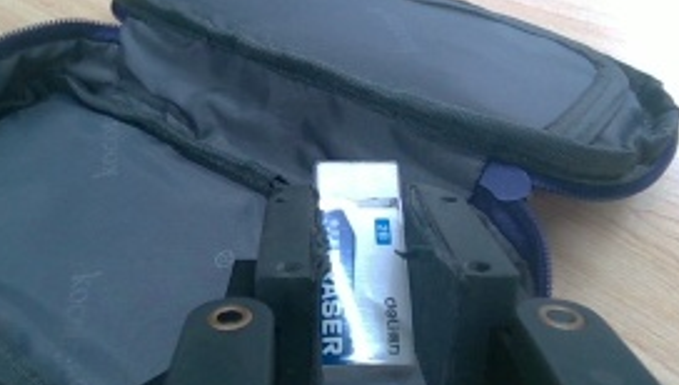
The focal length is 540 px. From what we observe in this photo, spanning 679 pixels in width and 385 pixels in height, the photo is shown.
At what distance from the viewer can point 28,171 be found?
190 millimetres

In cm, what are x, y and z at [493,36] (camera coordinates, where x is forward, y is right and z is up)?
(20.2, 5.6, 5.7)

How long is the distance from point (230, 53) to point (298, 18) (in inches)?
1.16

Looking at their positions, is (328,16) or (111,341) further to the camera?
(328,16)

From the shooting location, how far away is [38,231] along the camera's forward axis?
0.18 metres

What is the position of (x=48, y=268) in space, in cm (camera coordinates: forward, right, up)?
(16.8, -9.2, -2.4)

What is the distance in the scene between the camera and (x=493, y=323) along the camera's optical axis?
7.5 centimetres

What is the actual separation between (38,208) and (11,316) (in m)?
0.04

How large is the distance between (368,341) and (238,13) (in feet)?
0.48

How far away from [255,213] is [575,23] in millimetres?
171

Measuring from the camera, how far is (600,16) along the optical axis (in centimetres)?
25.0

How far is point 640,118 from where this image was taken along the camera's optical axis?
0.17m

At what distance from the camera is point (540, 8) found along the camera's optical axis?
0.836 ft

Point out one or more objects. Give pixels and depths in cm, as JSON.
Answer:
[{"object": "unzipped grey pencil case", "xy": [38, 211], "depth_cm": 18.0}, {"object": "white eraser", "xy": [363, 263], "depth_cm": 9.8}]

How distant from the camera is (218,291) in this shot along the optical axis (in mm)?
164

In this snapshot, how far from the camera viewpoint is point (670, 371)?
156 millimetres

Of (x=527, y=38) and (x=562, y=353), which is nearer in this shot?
(x=562, y=353)

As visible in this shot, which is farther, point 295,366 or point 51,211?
point 51,211
